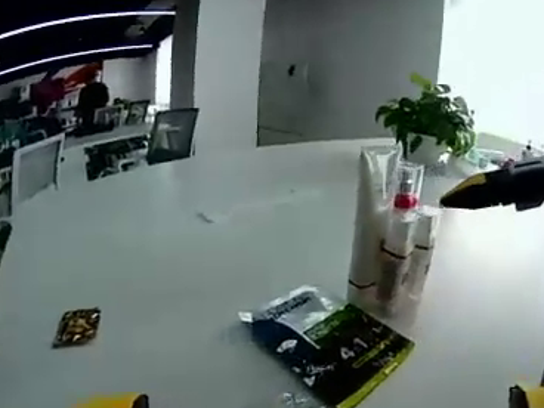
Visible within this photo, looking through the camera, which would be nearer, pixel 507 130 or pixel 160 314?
pixel 160 314

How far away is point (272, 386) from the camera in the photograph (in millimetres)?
241

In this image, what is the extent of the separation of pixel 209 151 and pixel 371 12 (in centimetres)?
211.9

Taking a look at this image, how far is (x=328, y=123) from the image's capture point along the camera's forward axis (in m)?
3.262

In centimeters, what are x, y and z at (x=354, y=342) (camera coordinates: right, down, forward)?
(8.0, 13.8, 28.3)

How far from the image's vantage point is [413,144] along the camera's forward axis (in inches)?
41.28

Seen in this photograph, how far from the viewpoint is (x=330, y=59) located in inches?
121.67

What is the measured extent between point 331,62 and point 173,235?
3.103 m

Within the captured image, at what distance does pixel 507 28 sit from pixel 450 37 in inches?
21.22

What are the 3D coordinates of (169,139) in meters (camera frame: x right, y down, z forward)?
(-0.794, -0.502, 2.274)

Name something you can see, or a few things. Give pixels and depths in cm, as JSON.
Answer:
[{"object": "potted plant", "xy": [426, 117], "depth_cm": 100.8}, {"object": "skincare tubes", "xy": [388, 238], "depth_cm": 30.2}, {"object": "dark-and-green foil packet", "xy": [333, 343], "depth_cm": 28.4}, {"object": "white table", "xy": [148, 250], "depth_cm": 48.5}, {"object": "white tabletop", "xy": [192, 265], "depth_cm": 44.0}, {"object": "small gold-and-black packet", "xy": [77, 327], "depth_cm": 30.4}]

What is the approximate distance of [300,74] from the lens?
3.438 metres

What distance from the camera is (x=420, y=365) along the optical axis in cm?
24.7

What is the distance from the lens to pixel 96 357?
0.267 metres

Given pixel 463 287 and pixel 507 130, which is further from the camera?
pixel 507 130

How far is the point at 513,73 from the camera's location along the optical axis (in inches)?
68.96

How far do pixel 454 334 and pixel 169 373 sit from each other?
0.307 meters

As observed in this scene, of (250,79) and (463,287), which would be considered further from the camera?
(250,79)
